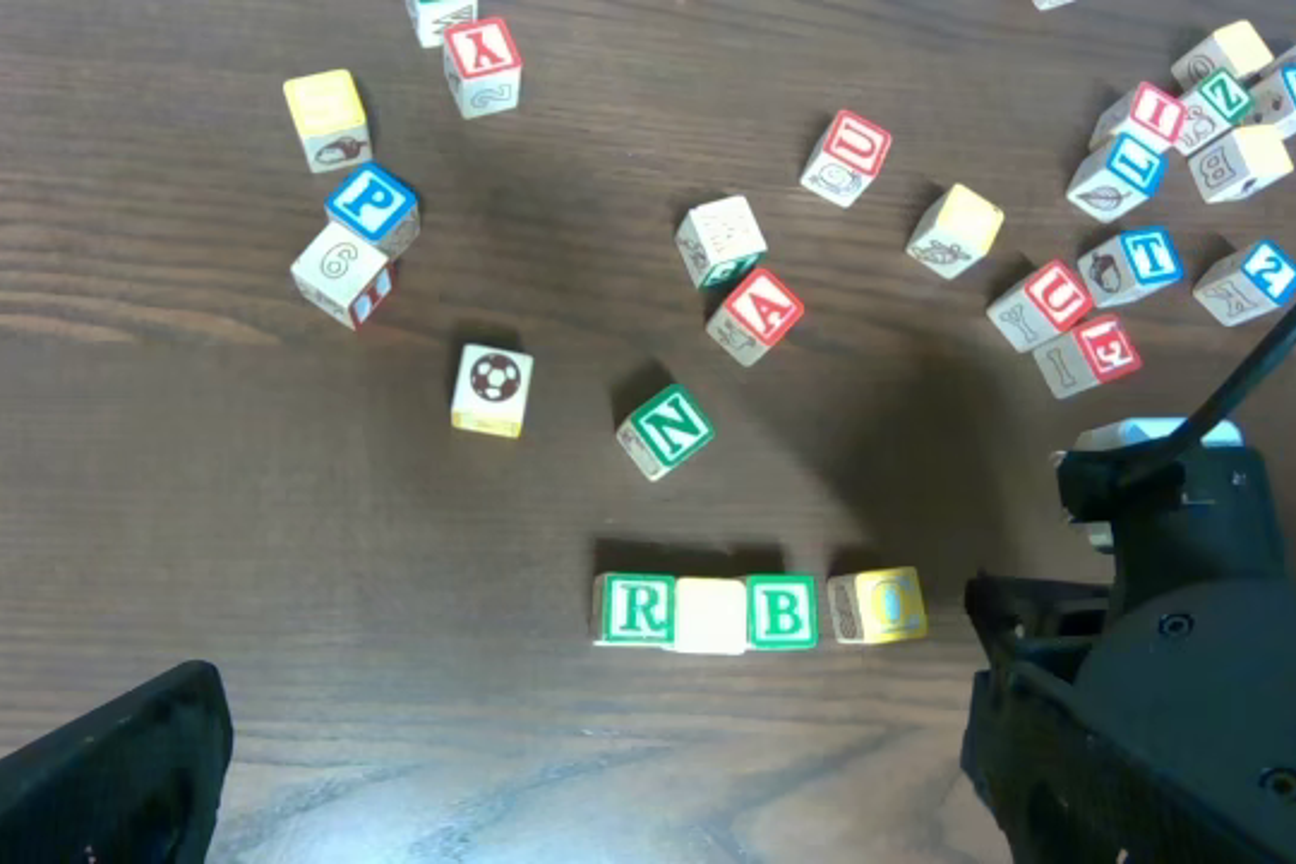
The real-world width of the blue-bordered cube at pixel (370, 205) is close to 1.5 inches.
